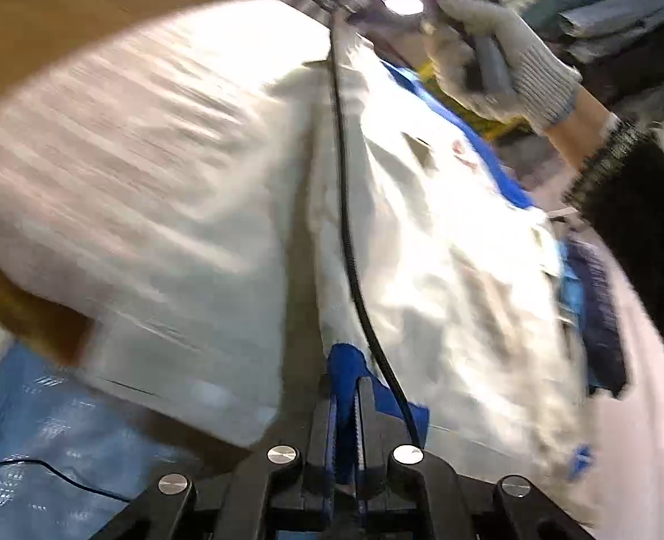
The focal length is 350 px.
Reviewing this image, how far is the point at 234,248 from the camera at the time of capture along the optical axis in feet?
0.66

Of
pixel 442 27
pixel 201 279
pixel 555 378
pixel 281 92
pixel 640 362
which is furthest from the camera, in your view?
pixel 640 362

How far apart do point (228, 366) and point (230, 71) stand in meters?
0.28

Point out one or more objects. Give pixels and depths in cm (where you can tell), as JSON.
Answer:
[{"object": "checked mat", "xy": [102, 155], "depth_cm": 18.1}, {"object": "black cable", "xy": [347, 236]}]

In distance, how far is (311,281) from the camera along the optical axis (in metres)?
0.22

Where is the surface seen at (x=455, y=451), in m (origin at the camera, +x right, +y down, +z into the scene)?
(0.090, 0.131, 0.219)

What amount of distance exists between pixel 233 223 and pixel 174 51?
21.6cm

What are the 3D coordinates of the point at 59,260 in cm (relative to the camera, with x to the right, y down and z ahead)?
(-14.4, -0.9, 14.4)

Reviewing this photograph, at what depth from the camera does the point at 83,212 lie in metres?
0.16

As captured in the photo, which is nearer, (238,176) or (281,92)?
(238,176)

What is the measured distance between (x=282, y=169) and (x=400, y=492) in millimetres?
238

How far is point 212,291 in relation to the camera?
0.598ft

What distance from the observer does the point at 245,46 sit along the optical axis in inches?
13.41

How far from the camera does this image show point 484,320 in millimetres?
323

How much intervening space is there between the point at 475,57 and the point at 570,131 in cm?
8.6

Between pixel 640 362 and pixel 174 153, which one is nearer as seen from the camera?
pixel 174 153

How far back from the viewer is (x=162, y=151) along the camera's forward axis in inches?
8.23

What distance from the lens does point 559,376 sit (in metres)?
0.39
